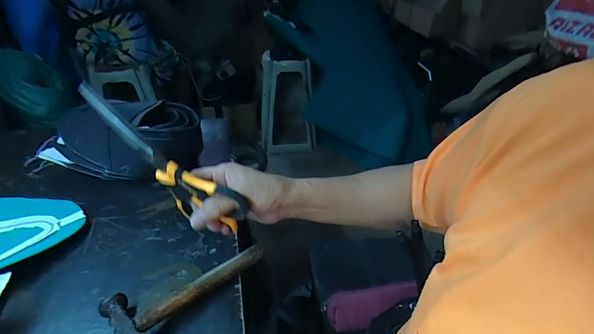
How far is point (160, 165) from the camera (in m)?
0.307
